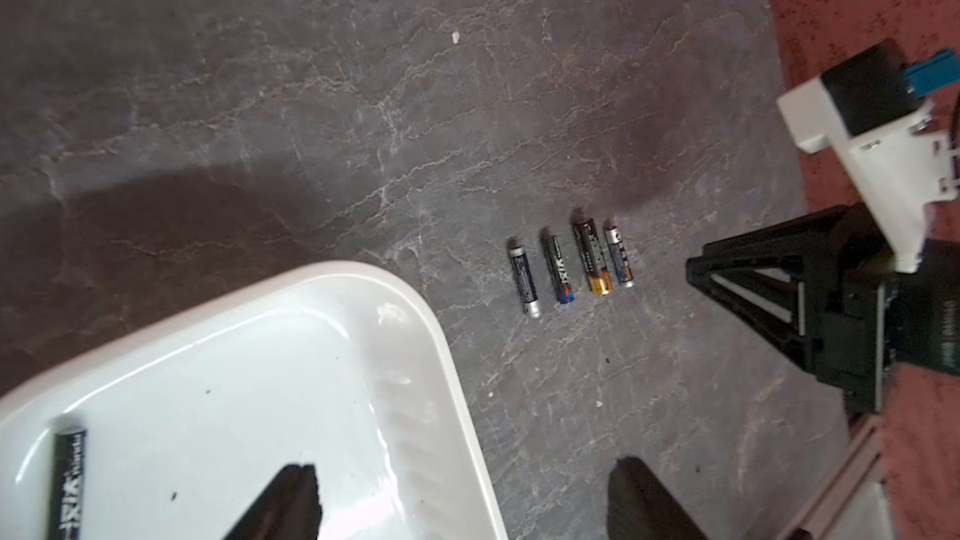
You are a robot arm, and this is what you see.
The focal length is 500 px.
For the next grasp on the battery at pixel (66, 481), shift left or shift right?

left

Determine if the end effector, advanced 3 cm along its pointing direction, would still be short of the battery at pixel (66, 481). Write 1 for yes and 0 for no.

1

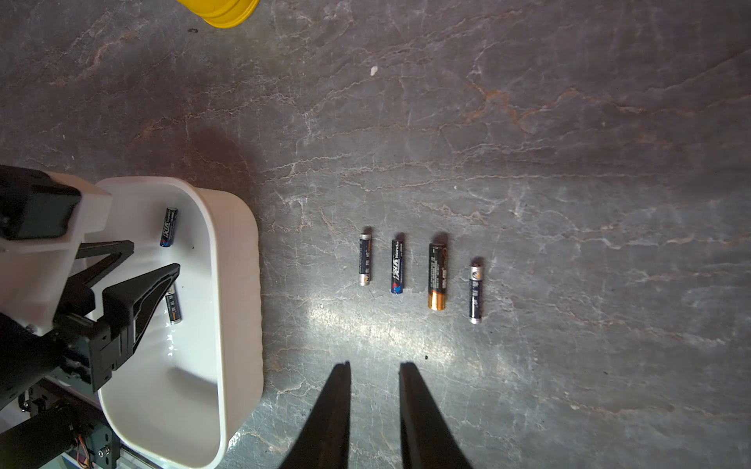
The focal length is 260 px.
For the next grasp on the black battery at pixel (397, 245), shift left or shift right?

right

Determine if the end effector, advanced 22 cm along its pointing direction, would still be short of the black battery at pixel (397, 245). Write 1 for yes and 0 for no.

0

